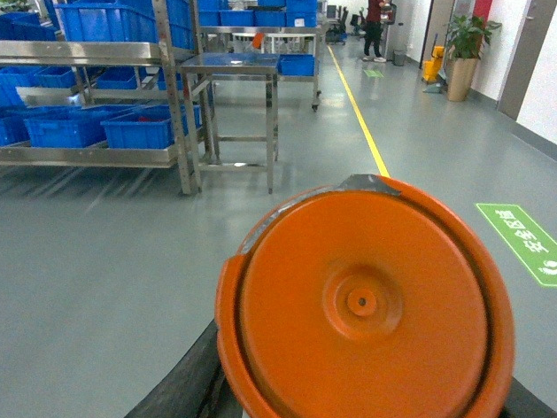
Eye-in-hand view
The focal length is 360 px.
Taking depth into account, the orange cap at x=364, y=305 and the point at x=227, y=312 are 3 centimetres apart.
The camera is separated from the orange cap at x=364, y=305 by 7 centimetres.
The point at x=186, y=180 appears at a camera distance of 225 centimetres.
